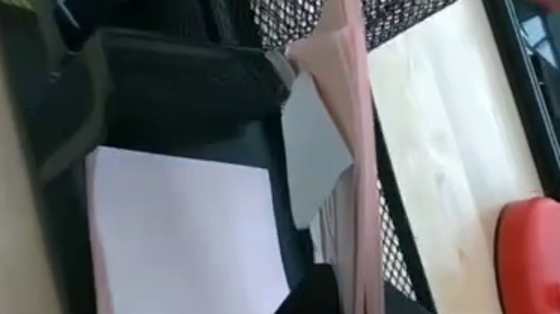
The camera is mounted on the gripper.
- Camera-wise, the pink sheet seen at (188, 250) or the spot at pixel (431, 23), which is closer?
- The pink sheet seen at (188, 250).
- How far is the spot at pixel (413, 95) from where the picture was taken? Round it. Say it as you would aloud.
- Thirteen inches.
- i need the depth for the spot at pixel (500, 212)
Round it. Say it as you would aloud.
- Fourteen inches.
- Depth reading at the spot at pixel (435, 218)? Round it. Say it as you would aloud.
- Twelve inches.
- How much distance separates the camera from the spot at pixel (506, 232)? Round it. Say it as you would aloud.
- Thirteen inches.
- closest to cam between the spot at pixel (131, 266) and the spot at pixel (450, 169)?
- The spot at pixel (131, 266).
